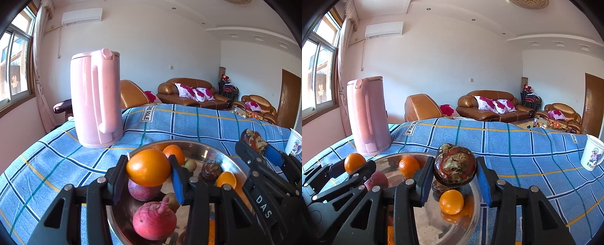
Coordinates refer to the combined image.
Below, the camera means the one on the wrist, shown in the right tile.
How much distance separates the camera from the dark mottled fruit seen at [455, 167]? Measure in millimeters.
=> approx. 96 mm
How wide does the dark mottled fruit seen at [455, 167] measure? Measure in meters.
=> approx. 0.039 m
